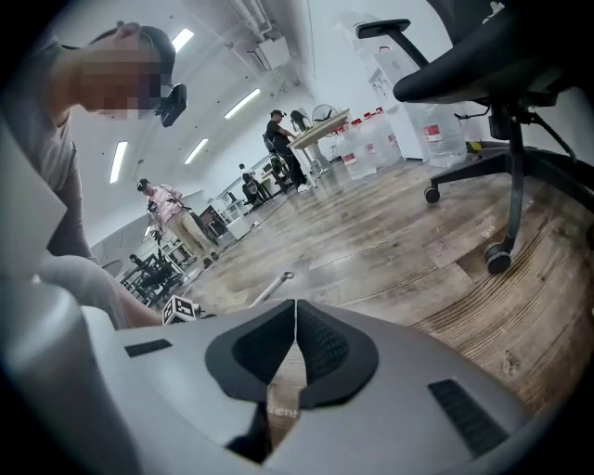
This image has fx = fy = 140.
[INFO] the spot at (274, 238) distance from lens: 44.0 inches
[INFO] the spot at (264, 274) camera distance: 28.3 inches
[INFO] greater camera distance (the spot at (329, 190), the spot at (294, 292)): the spot at (329, 190)
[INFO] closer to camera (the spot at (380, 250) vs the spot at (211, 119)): the spot at (380, 250)
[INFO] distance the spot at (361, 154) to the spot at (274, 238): 42.7 inches
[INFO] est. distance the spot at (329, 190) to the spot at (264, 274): 43.0 inches
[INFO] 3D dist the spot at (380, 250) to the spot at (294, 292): 13.0 inches
